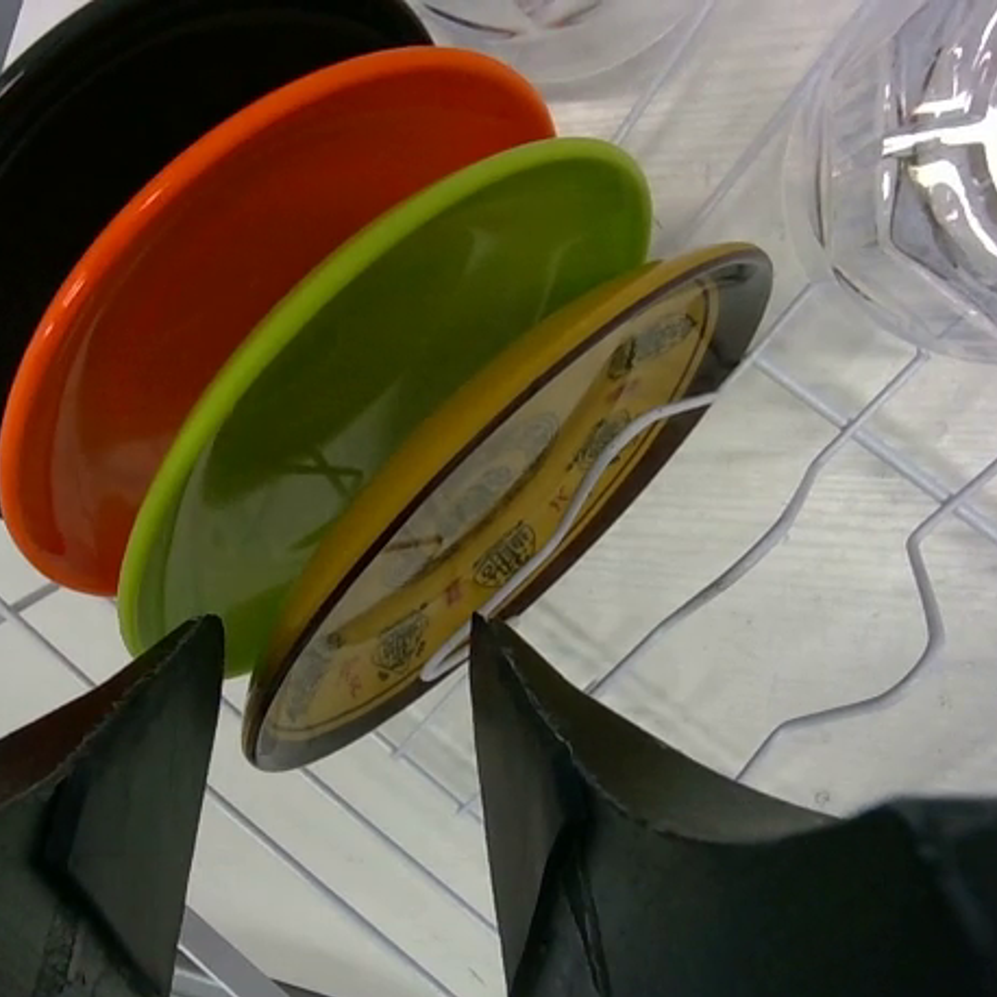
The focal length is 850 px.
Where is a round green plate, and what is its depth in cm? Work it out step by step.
Position in the image: (530, 249)
Opposite edges: (122, 634), (596, 142)
Apparent size = √((596 - 122)² + (634 - 142)²) = 683 px
True size ≈ 12.5 cm
Depth = focal length · true size / apparent size = 850 · 12.5 / 683 = 15.6 cm
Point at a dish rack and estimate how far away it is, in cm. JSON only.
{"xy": [823, 604], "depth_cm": 24.2}
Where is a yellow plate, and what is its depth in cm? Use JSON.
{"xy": [475, 490], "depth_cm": 16.9}
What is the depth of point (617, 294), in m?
0.14
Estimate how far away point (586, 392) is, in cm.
16.9
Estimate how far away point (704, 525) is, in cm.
24.8
